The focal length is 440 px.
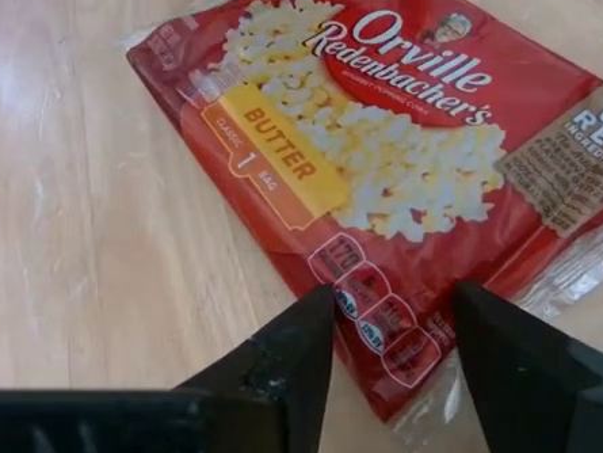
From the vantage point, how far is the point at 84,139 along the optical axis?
0.578 feet

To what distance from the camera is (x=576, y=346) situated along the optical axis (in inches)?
2.62

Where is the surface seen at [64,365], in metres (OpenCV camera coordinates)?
(-0.068, 0.040, 0.133)

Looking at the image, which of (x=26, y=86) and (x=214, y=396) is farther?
(x=26, y=86)

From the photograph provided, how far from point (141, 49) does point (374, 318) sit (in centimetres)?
14.6

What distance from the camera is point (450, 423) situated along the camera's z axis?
9.6cm

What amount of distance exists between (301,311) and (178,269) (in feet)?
0.202

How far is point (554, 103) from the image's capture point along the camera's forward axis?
0.390ft

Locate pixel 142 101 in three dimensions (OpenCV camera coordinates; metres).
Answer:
(-0.061, -0.049, 0.177)

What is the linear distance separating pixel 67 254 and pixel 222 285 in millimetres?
59

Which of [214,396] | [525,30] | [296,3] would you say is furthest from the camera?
[296,3]

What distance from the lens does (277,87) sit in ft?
0.468

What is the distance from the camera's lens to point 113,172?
0.163m

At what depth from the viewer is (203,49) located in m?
0.163

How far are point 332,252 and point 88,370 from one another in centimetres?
7.8

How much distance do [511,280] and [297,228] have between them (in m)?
0.056

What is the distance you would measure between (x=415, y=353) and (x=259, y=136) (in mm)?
78

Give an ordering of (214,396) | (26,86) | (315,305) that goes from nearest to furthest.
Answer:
1. (214,396)
2. (315,305)
3. (26,86)

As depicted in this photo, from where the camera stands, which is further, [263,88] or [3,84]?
[3,84]

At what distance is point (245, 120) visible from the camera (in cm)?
14.0

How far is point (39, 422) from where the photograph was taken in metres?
0.038

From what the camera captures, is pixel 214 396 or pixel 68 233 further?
pixel 68 233

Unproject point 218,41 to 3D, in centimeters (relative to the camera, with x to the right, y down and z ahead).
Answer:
(-3.0, -6.7, 16.3)
